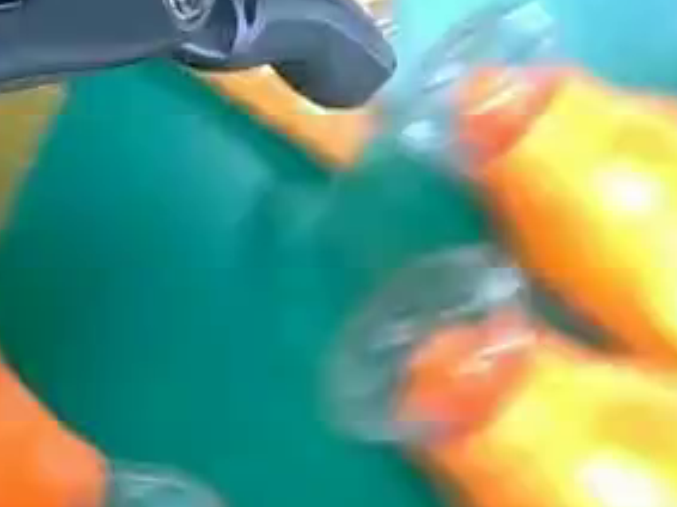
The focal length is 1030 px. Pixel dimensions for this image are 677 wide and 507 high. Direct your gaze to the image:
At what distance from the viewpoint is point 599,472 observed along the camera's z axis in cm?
28.5

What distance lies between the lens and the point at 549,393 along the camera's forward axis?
0.935ft

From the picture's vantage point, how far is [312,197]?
339 millimetres

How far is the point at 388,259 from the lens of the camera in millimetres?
352

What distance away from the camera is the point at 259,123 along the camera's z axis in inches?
13.25

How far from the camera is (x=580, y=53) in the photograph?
1.724 feet

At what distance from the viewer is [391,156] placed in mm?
379

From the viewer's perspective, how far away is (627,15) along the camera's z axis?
588mm

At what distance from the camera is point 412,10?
431mm
